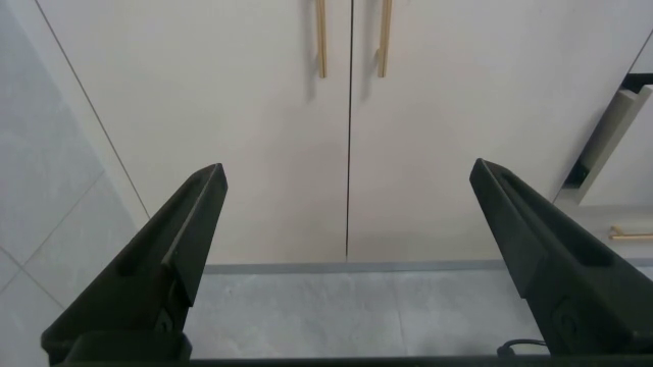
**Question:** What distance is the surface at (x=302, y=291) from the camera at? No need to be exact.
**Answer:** 85 cm from the camera.

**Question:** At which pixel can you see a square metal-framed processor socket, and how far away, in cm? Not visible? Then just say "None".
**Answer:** None

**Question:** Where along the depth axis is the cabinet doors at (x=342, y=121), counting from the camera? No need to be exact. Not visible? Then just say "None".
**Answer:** The camera is 54 cm from the cabinet doors at (x=342, y=121).

